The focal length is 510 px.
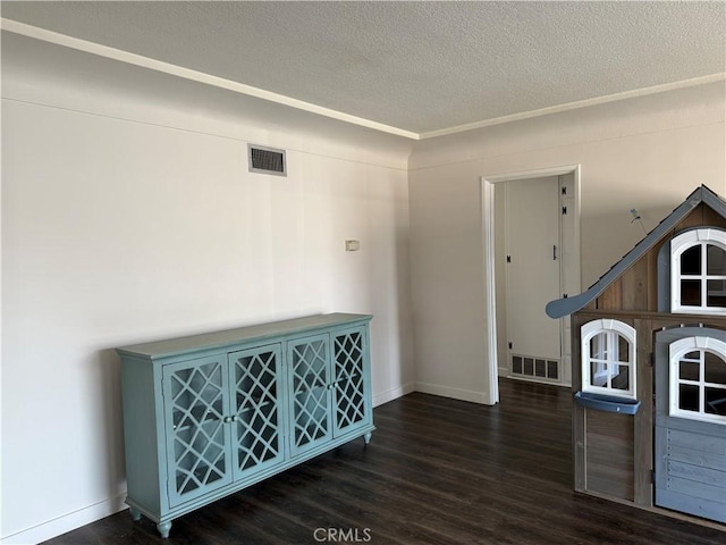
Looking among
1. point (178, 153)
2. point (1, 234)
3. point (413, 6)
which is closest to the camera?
point (413, 6)

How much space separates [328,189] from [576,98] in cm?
203

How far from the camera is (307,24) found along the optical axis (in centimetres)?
229

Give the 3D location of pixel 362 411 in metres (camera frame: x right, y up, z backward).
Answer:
(0.00, -1.07, -3.90)

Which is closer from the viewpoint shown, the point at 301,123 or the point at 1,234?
the point at 1,234

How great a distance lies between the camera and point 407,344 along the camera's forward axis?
5.21 m

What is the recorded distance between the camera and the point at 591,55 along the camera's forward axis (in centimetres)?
277

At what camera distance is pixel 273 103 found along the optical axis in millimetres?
3330

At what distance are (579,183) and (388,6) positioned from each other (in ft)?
8.53

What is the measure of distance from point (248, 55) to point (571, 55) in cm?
173

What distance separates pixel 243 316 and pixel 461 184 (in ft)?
7.88

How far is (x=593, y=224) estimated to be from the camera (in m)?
4.04

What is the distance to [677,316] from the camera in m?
2.69

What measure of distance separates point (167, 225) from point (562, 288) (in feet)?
13.2

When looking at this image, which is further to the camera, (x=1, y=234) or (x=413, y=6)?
(x=1, y=234)

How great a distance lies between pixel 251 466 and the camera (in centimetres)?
310

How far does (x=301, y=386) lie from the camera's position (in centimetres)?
341

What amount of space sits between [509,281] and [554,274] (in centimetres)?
51

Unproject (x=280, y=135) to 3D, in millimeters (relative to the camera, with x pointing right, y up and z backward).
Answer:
(-633, 1053, -3908)

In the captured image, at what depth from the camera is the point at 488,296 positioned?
15.4 feet

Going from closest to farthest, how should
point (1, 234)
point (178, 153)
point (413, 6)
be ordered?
point (413, 6) → point (1, 234) → point (178, 153)

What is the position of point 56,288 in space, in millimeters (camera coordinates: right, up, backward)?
(-1653, -89, -2734)
